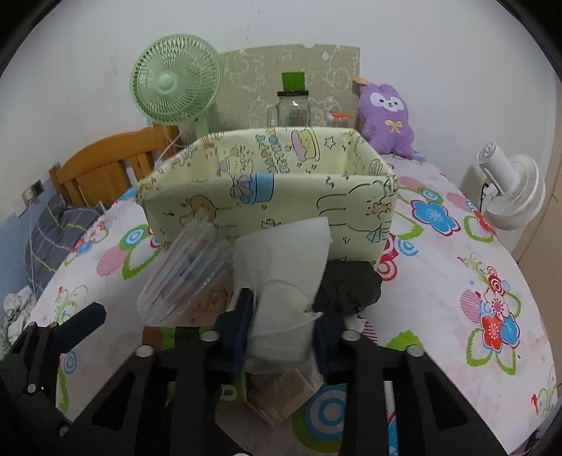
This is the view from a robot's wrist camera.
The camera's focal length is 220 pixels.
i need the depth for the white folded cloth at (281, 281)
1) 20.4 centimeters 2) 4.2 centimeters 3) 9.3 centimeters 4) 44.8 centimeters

3) 9.3 centimeters

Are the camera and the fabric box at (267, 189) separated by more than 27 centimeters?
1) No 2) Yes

1) No

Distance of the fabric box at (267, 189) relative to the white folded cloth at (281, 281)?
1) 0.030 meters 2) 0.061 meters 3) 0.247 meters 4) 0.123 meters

2) 0.061 meters

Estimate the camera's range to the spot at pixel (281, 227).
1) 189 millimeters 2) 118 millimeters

2) 118 millimeters

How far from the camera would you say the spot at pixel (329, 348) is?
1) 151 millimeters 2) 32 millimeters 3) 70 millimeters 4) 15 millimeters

3) 70 millimeters

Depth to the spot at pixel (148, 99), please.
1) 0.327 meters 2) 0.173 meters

1) 0.327 meters

